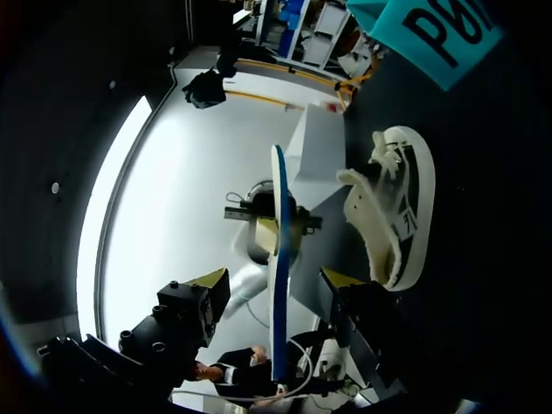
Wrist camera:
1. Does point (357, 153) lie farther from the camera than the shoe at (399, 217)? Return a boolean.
True
